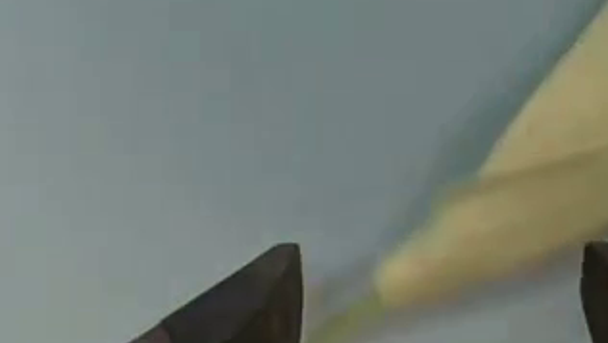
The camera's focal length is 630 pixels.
real distance pixel (x=376, y=24) to pixel (x=170, y=237): 57 millimeters.
pixel (x=364, y=164) ↔ pixel (x=216, y=212) distance: 29 millimeters.
distance camera to pixel (x=376, y=24): 100 millimeters.
est. distance pixel (x=453, y=164) to pixel (x=149, y=164): 54 millimeters.
camera depth of pixel (x=149, y=164): 115 millimeters.
pixel (x=216, y=212) distance to camera: 120 millimeters.
measured depth of pixel (x=364, y=164): 113 millimeters.
